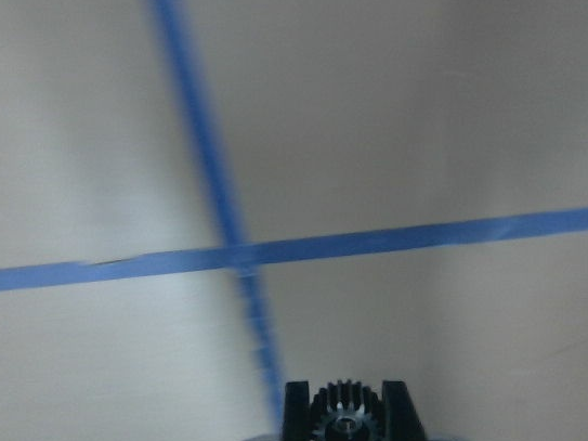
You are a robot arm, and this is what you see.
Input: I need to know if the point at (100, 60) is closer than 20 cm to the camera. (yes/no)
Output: Yes.
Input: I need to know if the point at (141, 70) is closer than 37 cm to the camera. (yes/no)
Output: Yes.
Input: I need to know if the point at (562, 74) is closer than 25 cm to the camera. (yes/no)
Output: Yes.
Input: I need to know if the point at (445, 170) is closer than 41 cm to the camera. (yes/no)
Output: Yes.
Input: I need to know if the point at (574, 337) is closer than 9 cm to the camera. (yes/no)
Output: No.
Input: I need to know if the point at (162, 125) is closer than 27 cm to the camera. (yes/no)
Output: Yes.
